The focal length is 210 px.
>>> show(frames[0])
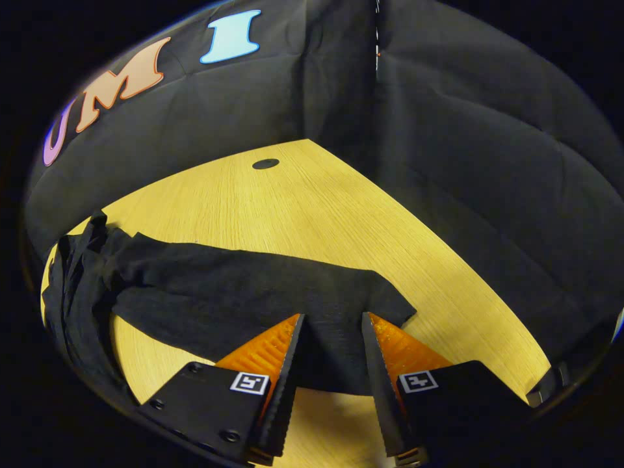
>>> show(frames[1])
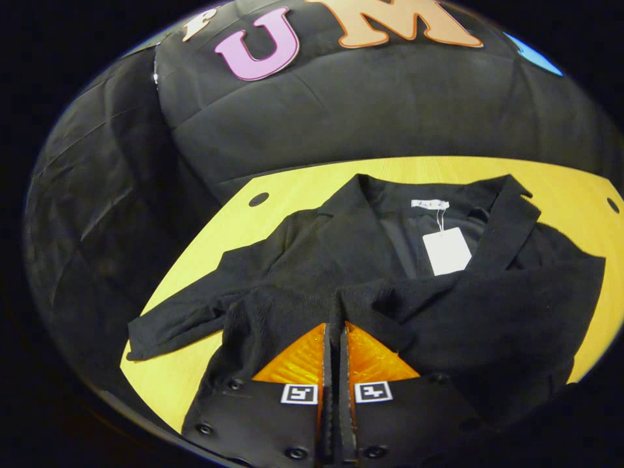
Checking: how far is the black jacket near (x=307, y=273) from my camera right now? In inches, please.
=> 9.0
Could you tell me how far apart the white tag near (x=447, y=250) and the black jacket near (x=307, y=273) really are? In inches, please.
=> 6.0
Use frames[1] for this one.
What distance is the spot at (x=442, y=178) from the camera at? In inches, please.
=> 12.0
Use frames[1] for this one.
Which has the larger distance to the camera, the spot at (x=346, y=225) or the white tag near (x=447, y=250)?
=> spot at (x=346, y=225)
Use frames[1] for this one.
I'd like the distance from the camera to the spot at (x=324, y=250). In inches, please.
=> 9.8
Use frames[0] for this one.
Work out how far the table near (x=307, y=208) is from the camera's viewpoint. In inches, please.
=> 9.9
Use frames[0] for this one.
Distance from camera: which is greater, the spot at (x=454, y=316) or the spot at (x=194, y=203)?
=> spot at (x=194, y=203)
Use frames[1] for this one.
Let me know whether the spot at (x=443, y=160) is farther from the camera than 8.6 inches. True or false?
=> true
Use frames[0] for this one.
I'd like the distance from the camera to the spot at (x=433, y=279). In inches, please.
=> 6.3
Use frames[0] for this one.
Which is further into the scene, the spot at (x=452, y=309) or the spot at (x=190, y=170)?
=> spot at (x=190, y=170)
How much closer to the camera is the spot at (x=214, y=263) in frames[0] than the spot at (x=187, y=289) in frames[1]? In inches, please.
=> 3.8
